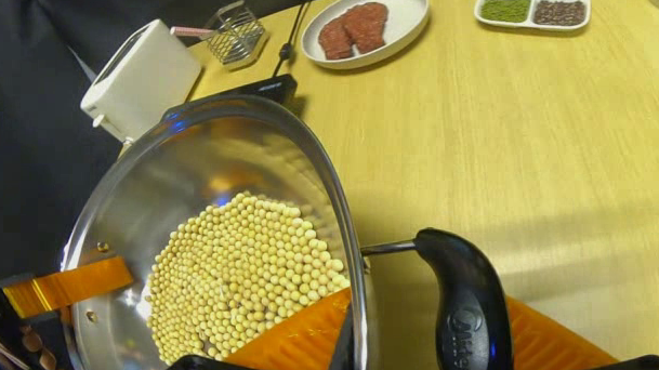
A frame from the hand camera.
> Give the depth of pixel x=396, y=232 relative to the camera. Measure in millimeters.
about 309 mm
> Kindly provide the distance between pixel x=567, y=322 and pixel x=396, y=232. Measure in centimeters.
about 17.3 cm
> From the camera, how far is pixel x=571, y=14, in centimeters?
about 31.1 cm
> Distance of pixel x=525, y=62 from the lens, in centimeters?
about 32.9 cm
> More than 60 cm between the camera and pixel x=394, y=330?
no
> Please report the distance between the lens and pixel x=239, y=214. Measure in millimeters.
about 247 mm
